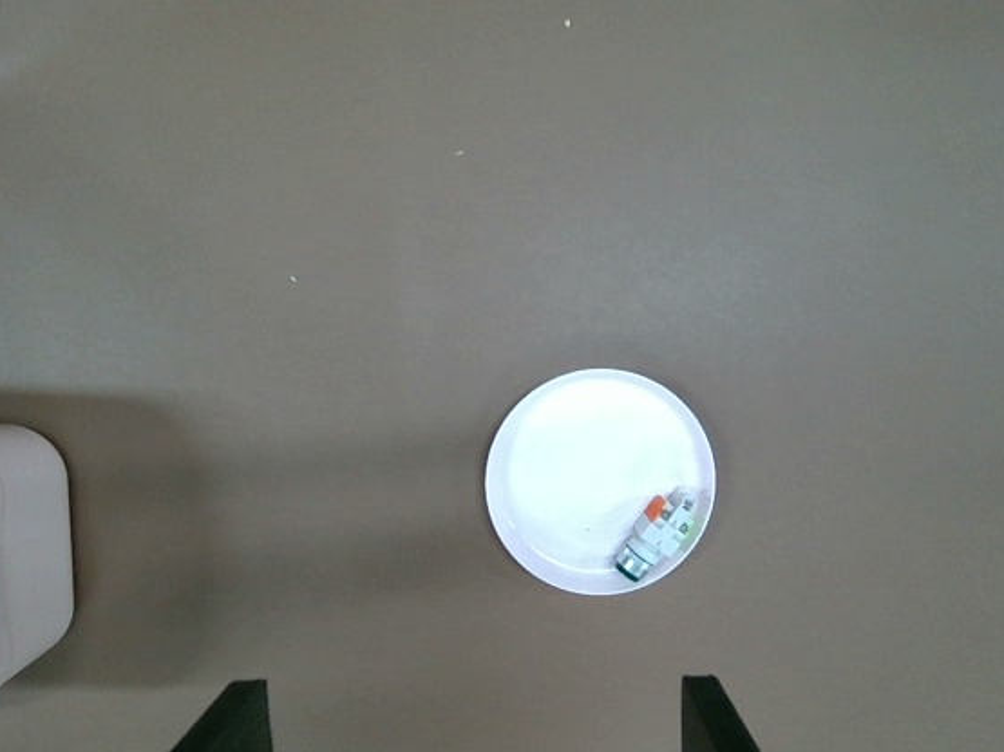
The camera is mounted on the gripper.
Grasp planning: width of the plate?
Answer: 7 inches
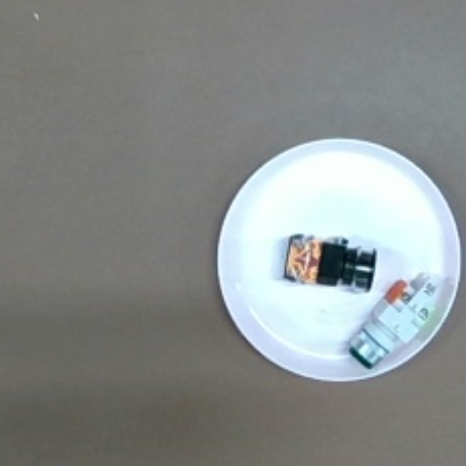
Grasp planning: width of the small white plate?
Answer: 7 inches
